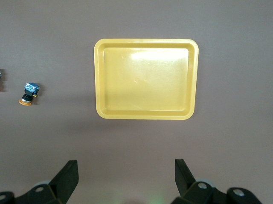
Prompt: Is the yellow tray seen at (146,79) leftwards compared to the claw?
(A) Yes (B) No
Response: (B)

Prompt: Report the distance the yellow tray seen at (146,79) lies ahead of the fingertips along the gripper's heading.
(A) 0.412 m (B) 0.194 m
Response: (A)

